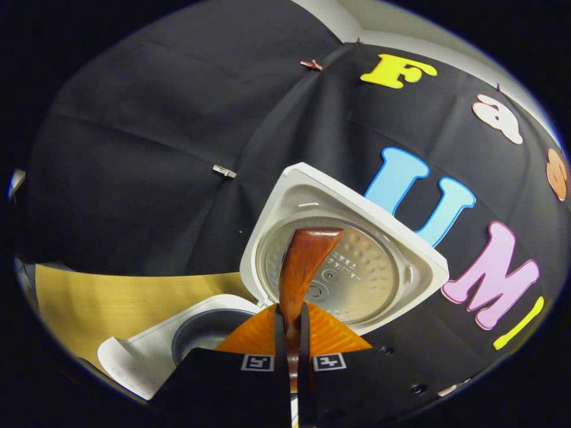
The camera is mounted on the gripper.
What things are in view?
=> An open white appliance with a metal inner lid, a glossy brown object in orange gripper fingers, colorful letters, black cloth with clips, and a pale yellow surface.
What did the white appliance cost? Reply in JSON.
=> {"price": null, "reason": "can't tell from the photo"}
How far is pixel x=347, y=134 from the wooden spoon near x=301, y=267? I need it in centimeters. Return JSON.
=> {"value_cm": 59.5}
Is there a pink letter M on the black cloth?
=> Yes, there is.
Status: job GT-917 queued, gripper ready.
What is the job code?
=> GT-917
